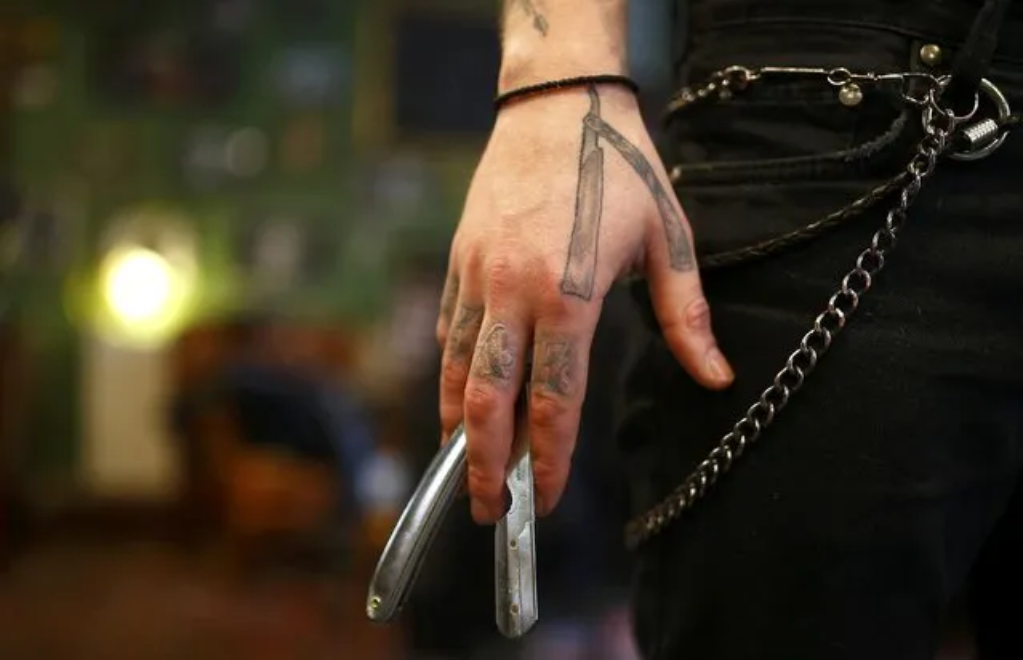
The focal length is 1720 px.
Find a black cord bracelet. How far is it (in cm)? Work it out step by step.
Location: (564, 85)
Endpoints: (493, 100), (634, 80)
Span in the image = √((634 − 493)² + (100 − 80)²) = 142 px
Physical span ≈ 6.2 cm
Distance from the camera = focal length × physical span / span in the image = 1720 × 6.2 / 142 = 75.1 cm
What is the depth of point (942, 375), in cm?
70.7
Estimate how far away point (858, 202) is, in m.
0.72
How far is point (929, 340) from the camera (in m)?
0.71
